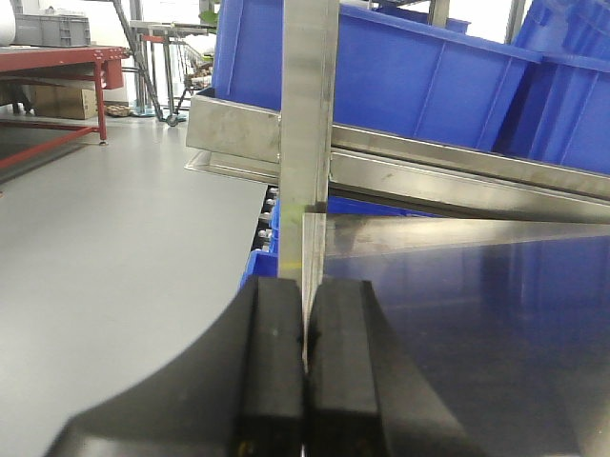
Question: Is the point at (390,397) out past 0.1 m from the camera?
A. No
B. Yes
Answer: A.

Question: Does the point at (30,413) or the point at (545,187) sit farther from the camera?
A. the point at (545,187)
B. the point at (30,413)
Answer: B.

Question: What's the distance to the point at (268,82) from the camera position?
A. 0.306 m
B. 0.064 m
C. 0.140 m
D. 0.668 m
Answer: D.

